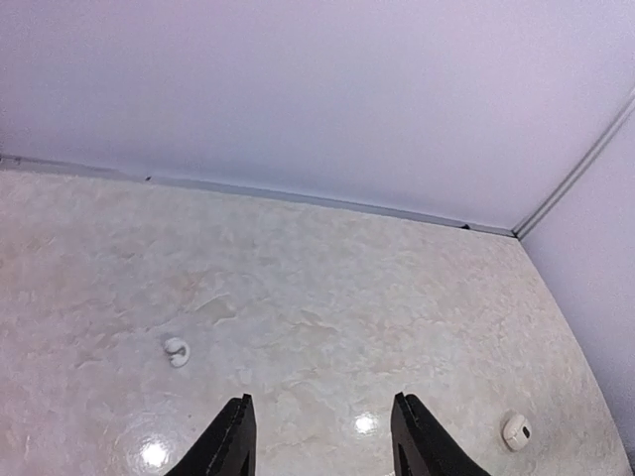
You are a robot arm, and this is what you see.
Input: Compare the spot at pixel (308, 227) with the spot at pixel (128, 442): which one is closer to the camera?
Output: Going with the spot at pixel (128, 442).
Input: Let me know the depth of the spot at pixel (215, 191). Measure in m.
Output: 0.484 m, roughly.
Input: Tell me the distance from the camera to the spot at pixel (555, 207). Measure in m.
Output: The camera is 0.801 m from the spot at pixel (555, 207).
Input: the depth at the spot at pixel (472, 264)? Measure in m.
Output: It's about 0.643 m away.
